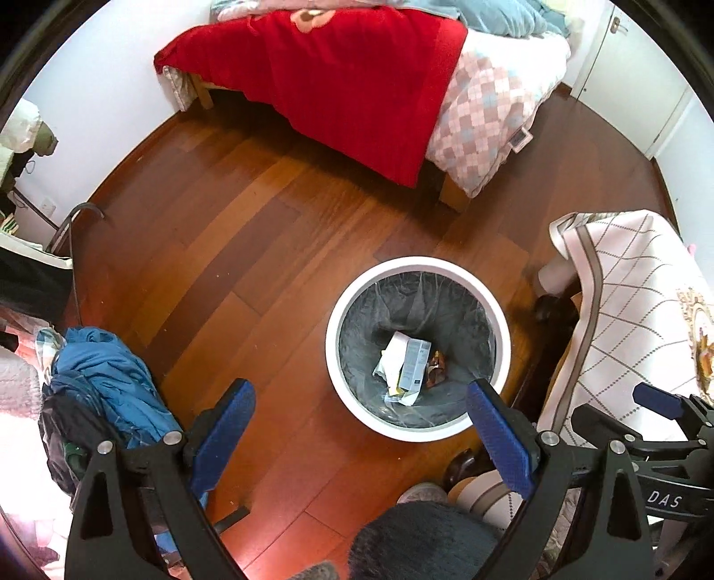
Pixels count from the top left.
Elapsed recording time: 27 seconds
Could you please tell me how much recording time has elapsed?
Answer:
27 seconds
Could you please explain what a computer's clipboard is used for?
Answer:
It temporarily holds copied or cut content so that it can be pasted elsewhere.
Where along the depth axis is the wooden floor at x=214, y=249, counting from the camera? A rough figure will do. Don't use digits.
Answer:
Seventy-one centimetres.
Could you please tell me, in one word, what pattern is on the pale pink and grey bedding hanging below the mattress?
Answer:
Checkered
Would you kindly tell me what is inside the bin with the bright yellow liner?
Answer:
The liner is actually dark grey; it holds some discarded packaging.
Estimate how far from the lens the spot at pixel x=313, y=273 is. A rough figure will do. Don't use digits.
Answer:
Sixty-seven centimetres.
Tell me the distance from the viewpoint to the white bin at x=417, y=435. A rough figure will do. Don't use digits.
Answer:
Thirty centimetres.
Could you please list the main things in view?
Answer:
There is a bed with a red blanket, a lined waste bin, a wooden floor, a white door, some piled clothes, a patterned cloth and black gripper jaws with blue pads.
